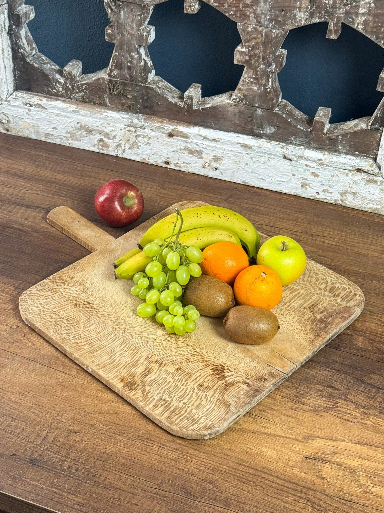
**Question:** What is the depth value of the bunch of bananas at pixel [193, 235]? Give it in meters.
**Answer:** 1.14 m

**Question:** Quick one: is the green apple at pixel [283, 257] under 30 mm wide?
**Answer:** no

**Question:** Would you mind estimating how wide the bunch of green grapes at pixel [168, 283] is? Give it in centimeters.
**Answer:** 9 cm

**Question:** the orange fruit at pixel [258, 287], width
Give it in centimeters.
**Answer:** 6 cm

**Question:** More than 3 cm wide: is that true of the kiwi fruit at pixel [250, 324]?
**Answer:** yes

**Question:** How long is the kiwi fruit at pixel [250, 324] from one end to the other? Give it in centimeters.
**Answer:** 7 cm

